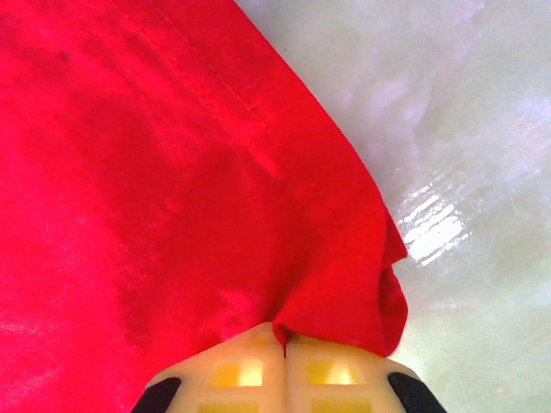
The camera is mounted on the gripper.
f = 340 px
The camera sees the surface at (129, 65) at a depth of 8 cm.
The 3D distance between the surface at (313, 70) and the surface at (129, 65) comes to 4 cm.
As the crow flies, the surface at (399, 97) to the surface at (346, 222) is 3 cm.
The surface at (399, 97) lies at roughly 8 cm from the camera.
In this image, the depth of the surface at (168, 179) is roughly 9 cm.
From the lens, the surface at (313, 70) is about 8 cm away.
The distance separating the surface at (168, 179) and the surface at (397, 135) is roughly 6 cm.
